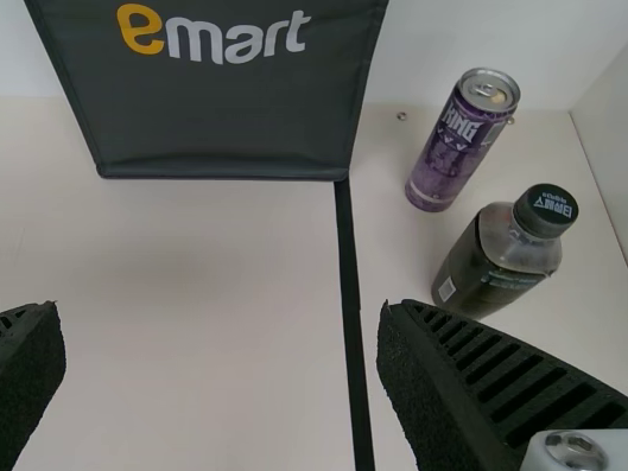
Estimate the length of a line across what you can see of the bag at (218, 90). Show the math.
Real size ≈ 28.0 cm
Edges: (65, 90), (363, 90)
Size in the image = 363 - 65 = 298 px
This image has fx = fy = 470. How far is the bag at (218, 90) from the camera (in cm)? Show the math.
Depth = focal length * real size / size in the image = 470 * 28.0 / 298 = 44.2 cm
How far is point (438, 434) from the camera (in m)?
0.08
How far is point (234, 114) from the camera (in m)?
0.45
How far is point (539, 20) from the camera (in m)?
0.50
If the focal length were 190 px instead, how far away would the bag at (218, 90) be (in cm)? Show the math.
Depth = focal length * real size / size in the image = 190 * 28.0 / 298 = 17.9 cm
